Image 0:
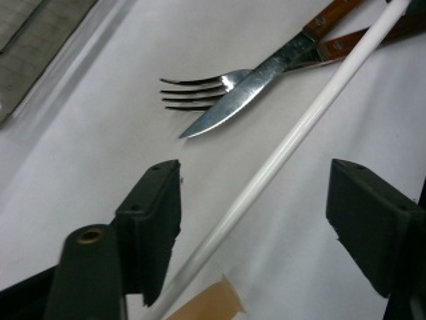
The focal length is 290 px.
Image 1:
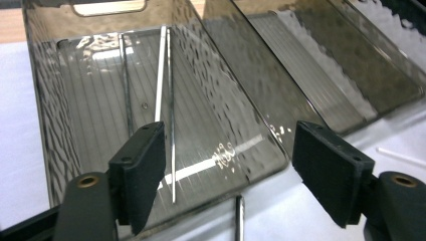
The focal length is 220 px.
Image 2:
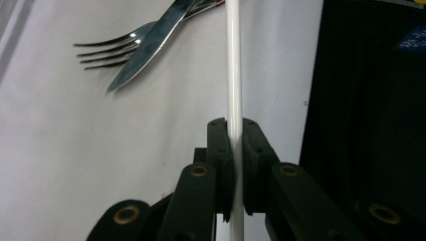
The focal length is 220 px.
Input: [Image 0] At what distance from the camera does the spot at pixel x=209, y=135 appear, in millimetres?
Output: 176
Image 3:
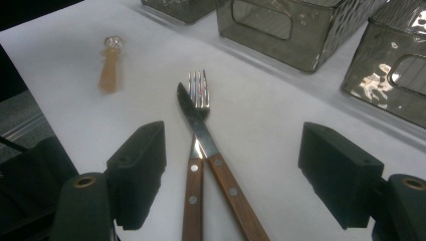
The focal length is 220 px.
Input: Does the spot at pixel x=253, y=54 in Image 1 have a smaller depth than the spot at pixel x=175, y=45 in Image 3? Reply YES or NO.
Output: YES
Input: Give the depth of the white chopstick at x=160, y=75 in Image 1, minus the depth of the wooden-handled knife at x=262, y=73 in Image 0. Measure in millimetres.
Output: 96
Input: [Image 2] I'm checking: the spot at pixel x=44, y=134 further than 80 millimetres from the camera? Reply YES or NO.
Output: YES
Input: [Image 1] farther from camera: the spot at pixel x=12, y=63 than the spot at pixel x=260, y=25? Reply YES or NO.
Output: NO
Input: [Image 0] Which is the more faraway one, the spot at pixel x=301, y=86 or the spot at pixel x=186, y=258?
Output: spot at pixel x=301, y=86
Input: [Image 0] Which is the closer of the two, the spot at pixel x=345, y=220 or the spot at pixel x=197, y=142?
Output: spot at pixel x=345, y=220
